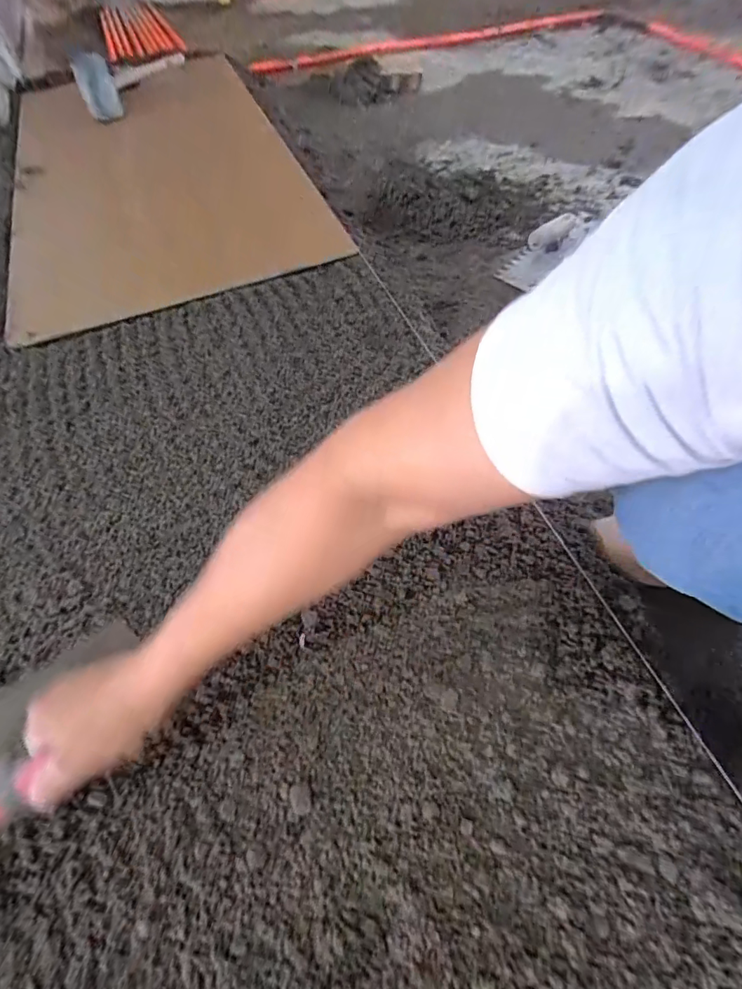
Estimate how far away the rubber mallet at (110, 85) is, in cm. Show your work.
Endpoints: (71, 61), (184, 63)
True size ≈ 28.5 cm
Size in the image = √((184 − 71)² + (63 − 61)²) = 113 px
Focal length ≈ 470 px
Distance from the camera = focal length × true size / size in the image = 470 × 28.5 / 113 = 118.5 cm
